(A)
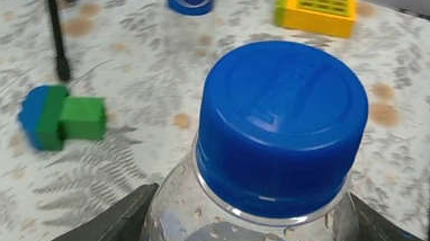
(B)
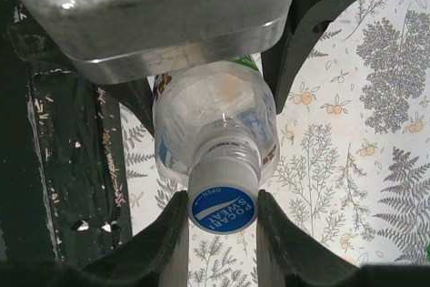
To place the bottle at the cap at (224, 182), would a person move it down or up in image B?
Down
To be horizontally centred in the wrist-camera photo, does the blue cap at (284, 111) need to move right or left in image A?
Left
